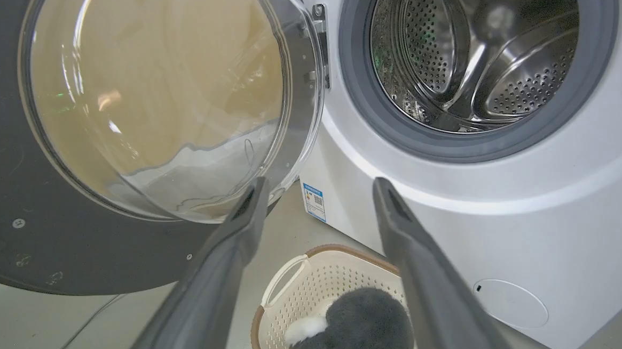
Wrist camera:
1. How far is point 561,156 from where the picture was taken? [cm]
30.0 cm
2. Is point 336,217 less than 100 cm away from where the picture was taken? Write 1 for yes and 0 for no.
1
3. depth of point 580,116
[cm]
27.1 cm
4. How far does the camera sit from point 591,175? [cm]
28.5 cm
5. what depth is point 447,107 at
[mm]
725 mm
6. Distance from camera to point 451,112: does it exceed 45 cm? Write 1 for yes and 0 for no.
1
